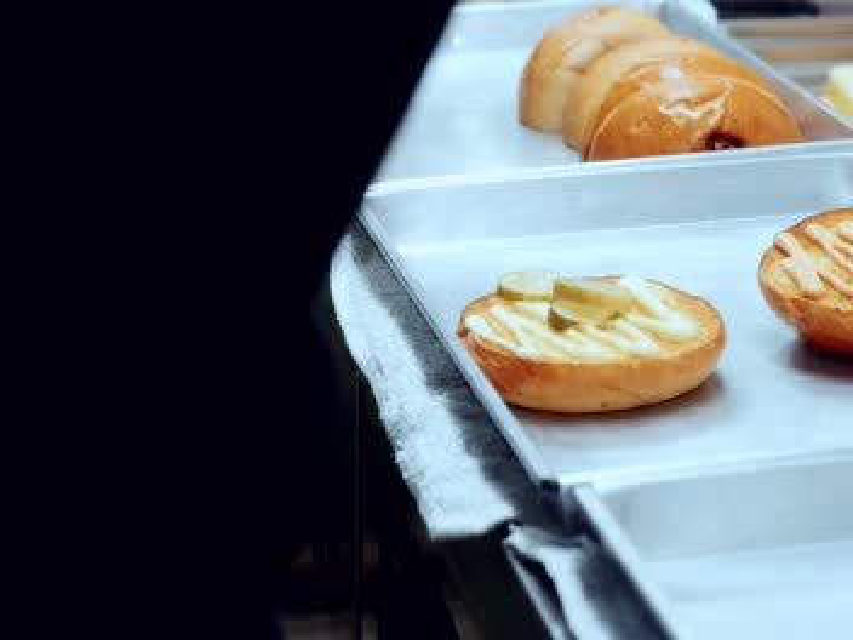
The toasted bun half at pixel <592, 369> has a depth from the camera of 45.7 inches.
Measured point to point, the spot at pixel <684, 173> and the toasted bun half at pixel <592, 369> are 11.1 inches apart.
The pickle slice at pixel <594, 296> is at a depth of 47.6 inches.
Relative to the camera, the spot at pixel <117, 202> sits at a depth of 28.8 inches.
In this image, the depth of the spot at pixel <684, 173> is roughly 56.0 inches.
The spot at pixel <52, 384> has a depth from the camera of 29.5 inches.
